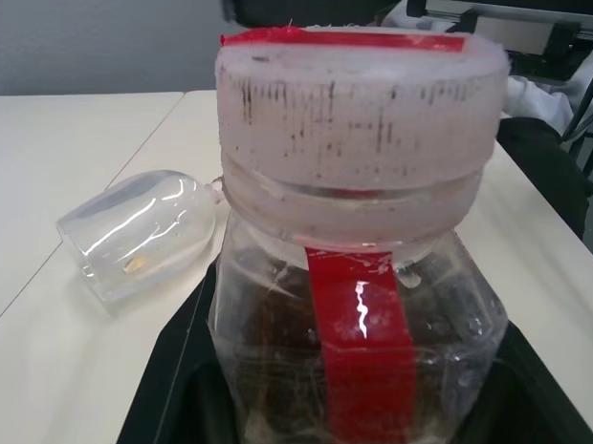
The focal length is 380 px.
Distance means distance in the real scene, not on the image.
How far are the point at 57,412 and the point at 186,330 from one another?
0.181 m

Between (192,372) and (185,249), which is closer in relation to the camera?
(192,372)

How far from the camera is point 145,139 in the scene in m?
0.455

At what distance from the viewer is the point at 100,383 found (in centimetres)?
20.3

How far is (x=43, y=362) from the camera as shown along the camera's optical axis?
215 mm

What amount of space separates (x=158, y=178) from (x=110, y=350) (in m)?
0.113

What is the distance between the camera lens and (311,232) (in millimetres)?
61

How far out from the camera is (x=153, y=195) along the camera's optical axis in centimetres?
24.5

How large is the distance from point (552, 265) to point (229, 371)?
0.278 m

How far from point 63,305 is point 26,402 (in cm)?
6.7

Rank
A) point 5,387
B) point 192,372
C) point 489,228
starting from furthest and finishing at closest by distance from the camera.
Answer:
1. point 489,228
2. point 5,387
3. point 192,372

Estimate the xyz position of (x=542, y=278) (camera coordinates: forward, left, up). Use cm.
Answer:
(25.5, -16.7, -3.8)

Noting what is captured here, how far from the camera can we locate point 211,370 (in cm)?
6.0

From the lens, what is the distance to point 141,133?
47.1 centimetres

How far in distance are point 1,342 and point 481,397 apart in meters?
0.270

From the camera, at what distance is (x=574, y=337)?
0.220 metres

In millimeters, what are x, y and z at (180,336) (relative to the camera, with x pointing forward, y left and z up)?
(64, 20, -19)

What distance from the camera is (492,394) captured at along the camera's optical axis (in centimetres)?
6.4

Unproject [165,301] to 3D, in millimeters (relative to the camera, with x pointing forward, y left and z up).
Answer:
(248, 85, -52)

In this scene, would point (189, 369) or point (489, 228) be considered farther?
point (489, 228)

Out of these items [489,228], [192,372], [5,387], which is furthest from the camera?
[489,228]
